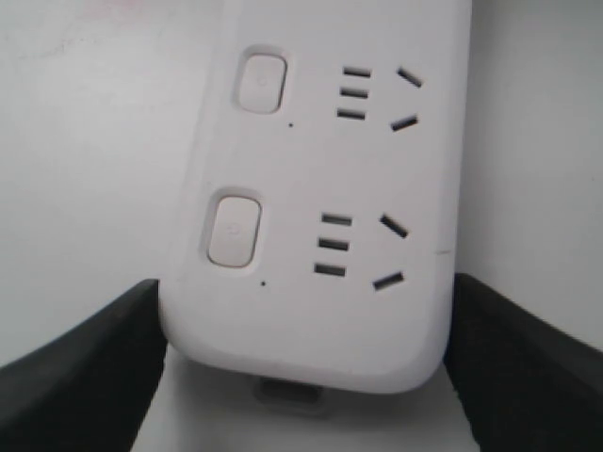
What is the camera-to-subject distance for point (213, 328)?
107 millimetres

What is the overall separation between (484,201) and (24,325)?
0.473 feet

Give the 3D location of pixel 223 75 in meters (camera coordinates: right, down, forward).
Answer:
(-0.021, -0.035, 0.127)

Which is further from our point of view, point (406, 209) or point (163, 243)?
point (163, 243)

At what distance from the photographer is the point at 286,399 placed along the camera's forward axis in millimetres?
127

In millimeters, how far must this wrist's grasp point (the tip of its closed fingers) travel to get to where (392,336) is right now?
24

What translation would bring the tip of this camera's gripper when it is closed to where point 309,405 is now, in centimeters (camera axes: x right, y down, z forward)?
(0.1, 2.3, 0.8)

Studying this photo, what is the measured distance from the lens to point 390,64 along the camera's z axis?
0.127 metres

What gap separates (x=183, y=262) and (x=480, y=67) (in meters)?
0.119

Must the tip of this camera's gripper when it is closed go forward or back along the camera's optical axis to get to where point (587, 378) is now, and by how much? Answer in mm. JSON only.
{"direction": "back", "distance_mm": 49}

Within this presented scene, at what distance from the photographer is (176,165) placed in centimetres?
15.1

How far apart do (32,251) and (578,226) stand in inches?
6.62

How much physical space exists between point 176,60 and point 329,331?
0.354 feet

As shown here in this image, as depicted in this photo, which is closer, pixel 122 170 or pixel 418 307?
pixel 418 307

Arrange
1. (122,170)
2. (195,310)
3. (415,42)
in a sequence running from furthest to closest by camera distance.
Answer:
(122,170)
(415,42)
(195,310)

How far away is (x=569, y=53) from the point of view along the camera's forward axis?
0.162 m

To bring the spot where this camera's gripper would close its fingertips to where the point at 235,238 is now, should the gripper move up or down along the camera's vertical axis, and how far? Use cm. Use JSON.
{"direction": "up", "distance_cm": 2.4}

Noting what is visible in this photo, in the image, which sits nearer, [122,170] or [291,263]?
[291,263]

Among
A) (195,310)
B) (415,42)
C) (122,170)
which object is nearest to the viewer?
(195,310)

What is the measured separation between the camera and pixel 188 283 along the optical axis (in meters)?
0.110

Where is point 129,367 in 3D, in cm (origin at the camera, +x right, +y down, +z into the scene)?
(-3.6, 3.5, 10.0)

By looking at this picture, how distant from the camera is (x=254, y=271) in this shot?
0.110 meters

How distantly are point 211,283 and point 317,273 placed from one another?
0.082 ft

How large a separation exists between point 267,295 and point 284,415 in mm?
44

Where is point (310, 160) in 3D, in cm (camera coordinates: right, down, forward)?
(0.3, -1.1, 11.9)

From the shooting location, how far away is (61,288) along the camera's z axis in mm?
140

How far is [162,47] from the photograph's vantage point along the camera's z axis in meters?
0.162
